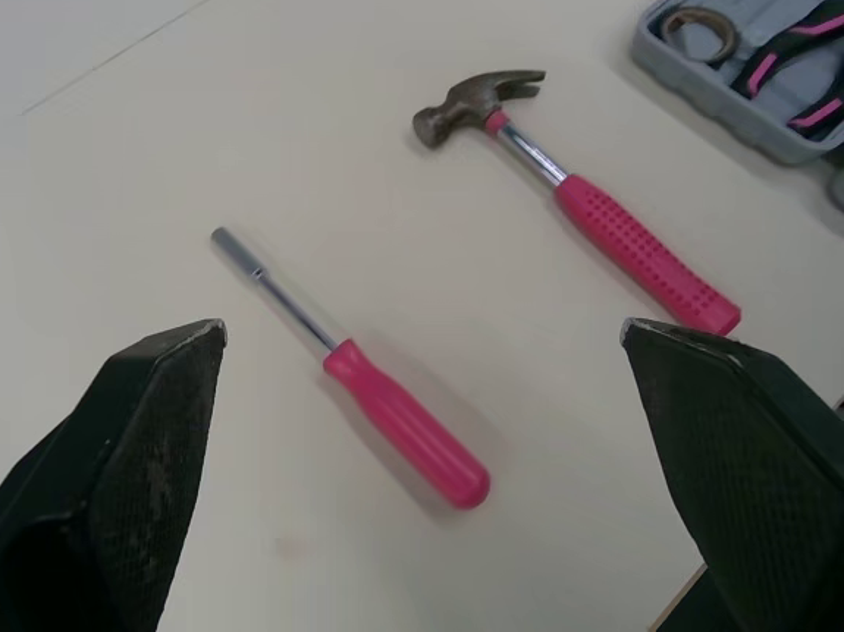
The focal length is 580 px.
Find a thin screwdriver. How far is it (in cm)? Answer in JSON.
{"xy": [435, 452], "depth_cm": 23.1}
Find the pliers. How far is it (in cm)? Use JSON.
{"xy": [819, 30], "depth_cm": 30.8}
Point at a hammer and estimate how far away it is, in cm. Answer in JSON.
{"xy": [473, 103], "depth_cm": 29.6}
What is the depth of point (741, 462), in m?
0.070
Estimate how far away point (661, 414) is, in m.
0.090
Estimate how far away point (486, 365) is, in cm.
26.2
